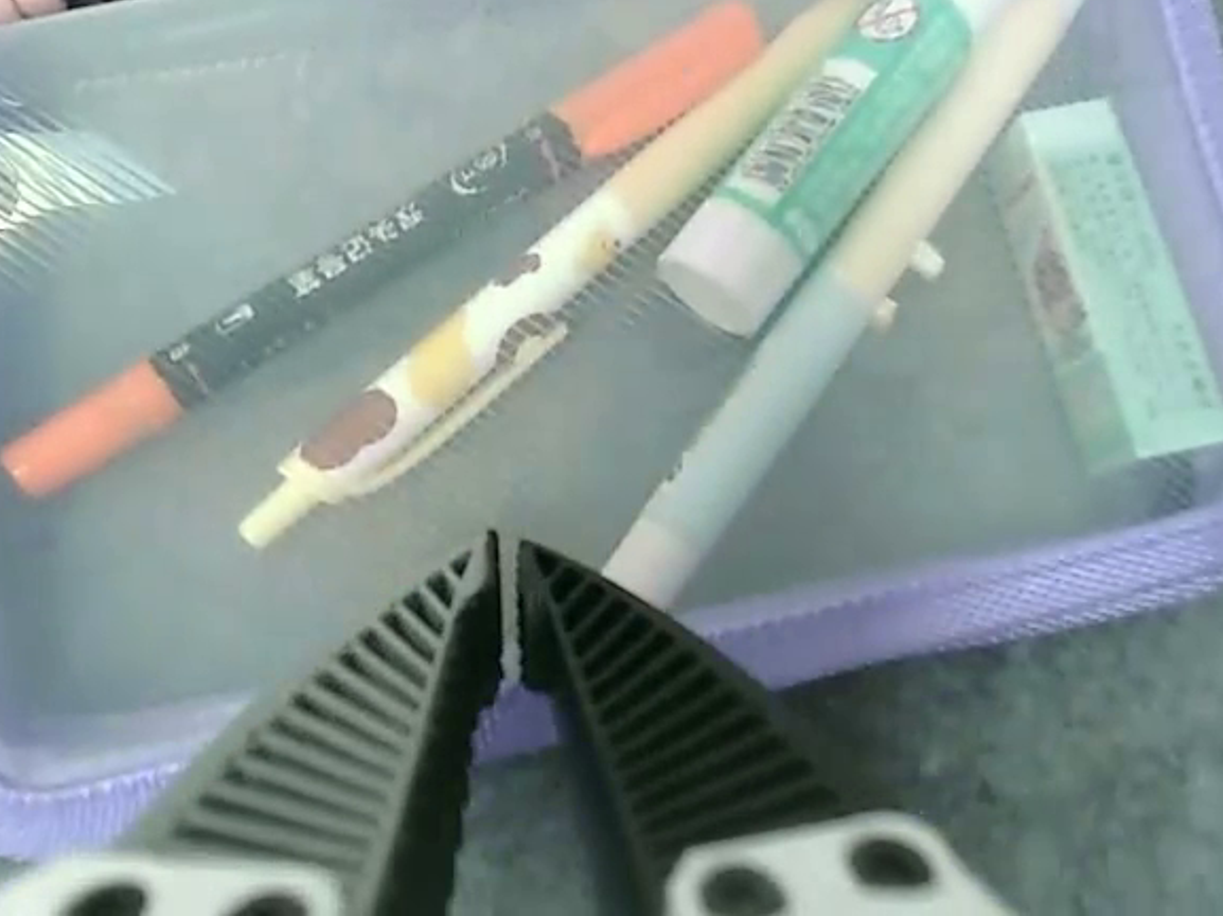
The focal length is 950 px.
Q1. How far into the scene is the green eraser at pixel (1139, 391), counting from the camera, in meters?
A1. 0.162m

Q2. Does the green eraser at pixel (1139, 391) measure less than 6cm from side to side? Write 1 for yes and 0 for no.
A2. 1

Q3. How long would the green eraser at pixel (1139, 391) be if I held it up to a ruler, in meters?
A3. 0.065m

